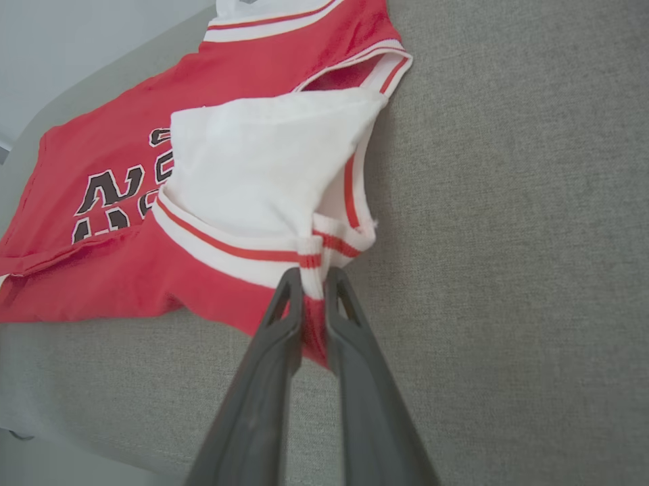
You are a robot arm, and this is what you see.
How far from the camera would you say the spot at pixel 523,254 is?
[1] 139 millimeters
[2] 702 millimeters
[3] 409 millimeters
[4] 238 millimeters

1

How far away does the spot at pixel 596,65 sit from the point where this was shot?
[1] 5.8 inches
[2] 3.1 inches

1

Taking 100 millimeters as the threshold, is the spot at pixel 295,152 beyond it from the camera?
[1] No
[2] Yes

2

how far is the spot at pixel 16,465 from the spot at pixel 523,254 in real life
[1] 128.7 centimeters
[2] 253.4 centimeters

1

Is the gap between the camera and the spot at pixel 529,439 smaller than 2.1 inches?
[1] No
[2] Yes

1

